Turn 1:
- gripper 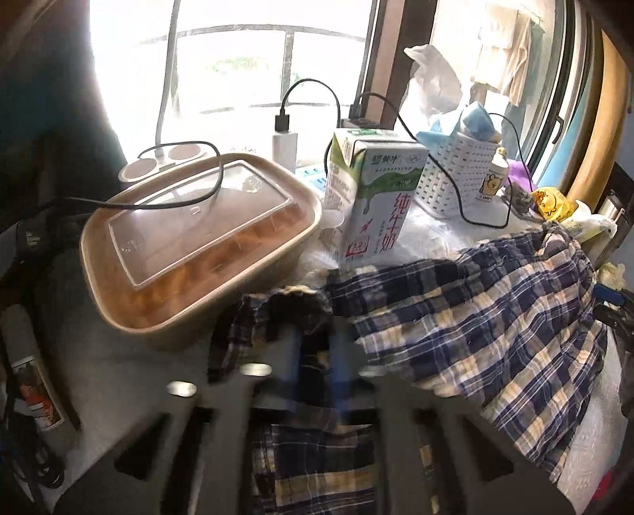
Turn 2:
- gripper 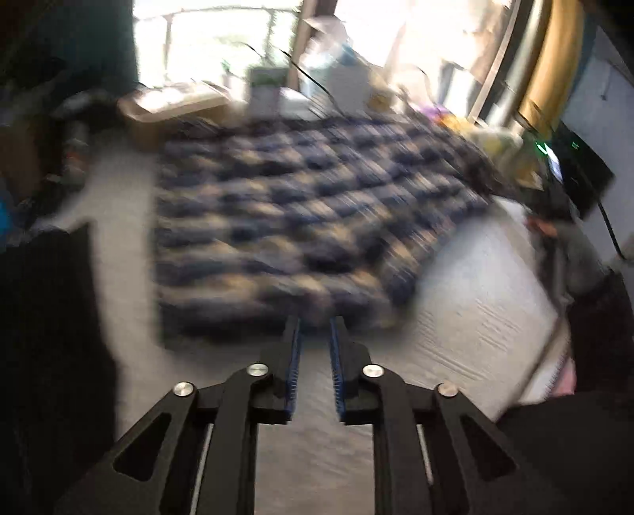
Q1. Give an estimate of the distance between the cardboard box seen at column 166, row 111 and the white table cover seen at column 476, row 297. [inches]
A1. 17.0 in

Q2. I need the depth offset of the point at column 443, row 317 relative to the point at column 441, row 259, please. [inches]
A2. -1.7 in

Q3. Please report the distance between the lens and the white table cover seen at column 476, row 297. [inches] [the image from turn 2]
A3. 8.4 in

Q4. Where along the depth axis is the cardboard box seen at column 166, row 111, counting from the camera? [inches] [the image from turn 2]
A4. 9.0 in

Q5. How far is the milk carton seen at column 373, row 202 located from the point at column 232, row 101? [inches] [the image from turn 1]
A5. 68.2 in

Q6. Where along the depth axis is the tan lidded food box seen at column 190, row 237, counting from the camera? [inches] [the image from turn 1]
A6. 5.0 in

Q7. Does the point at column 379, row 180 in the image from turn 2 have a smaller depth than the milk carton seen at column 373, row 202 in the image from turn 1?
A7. no

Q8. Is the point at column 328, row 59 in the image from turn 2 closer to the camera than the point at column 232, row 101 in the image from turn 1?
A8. yes

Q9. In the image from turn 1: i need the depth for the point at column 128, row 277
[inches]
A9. 4.0 in

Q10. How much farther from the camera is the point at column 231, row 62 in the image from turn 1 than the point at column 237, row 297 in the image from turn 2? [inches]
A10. 39.3 in

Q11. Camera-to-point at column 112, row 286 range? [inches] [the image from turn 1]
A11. 3.8 in

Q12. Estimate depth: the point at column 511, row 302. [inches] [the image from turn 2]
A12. 8.7 in

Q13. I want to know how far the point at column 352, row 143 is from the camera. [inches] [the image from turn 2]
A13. 12.0 in

